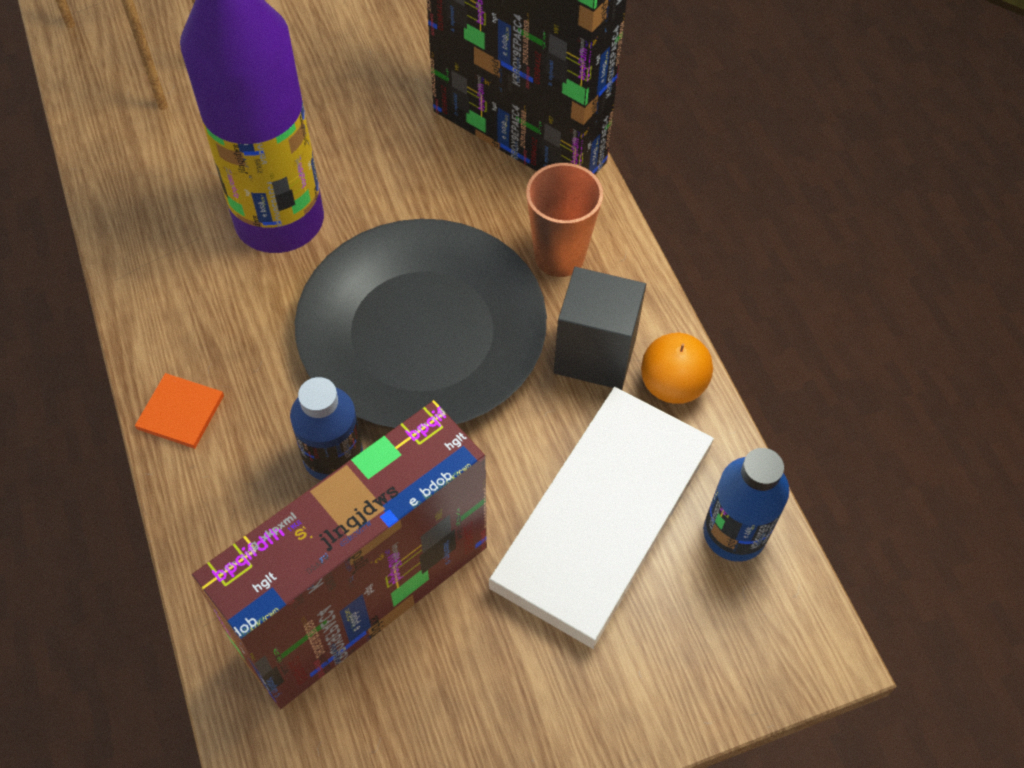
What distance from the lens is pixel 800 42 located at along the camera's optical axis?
2.414 metres

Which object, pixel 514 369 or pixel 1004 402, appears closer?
pixel 514 369

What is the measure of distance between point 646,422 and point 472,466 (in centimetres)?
23.6

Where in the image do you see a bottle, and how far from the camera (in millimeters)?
[325, 427], 966 millimeters

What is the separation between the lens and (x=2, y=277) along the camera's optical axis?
6.894ft

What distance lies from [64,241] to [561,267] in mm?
1324

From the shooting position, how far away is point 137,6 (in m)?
1.323

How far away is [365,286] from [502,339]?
5.57 inches

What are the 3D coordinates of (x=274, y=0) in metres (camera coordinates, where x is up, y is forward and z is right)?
(0.423, 1.330, -0.262)

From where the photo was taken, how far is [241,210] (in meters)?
1.110

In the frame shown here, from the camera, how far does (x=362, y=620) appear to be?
922mm

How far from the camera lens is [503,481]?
103.8 cm

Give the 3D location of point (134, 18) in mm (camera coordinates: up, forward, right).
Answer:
(346, 1142, -358)

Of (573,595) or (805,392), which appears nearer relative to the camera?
(573,595)

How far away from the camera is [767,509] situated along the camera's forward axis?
3.035ft

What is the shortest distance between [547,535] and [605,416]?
0.404 feet

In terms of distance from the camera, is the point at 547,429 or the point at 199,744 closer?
the point at 199,744

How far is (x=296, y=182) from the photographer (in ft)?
3.570

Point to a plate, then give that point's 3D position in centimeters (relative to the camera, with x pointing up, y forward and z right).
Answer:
[421, 320], at (5.9, 111.5, -8.4)
